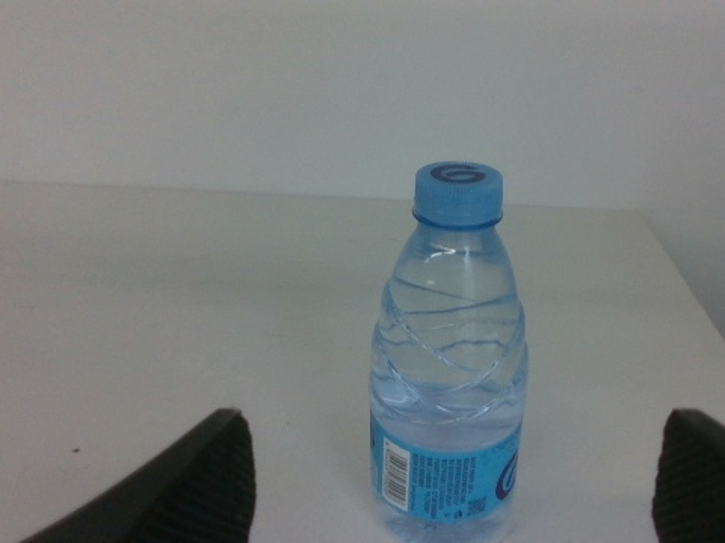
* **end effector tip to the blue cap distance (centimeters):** 12.7
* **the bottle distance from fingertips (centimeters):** 12.4
